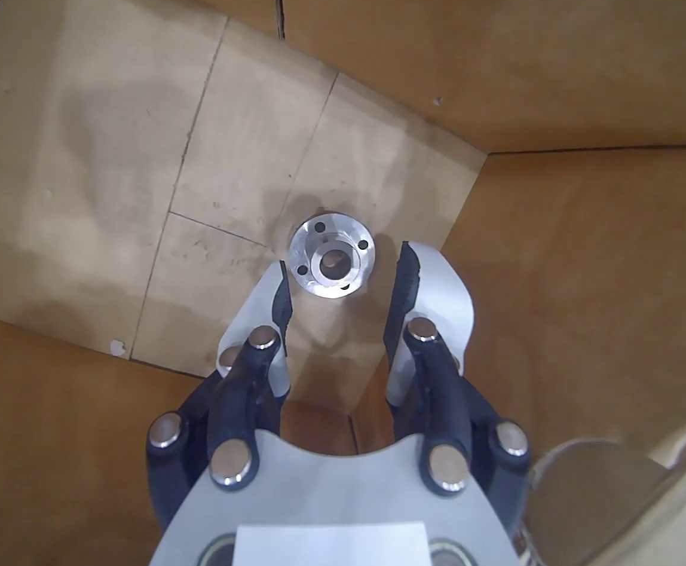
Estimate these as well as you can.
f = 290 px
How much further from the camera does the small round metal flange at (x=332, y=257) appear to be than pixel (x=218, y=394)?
10.9 cm
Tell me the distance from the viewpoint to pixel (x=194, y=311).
19.1 cm
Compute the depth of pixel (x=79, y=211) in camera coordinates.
15.9 cm
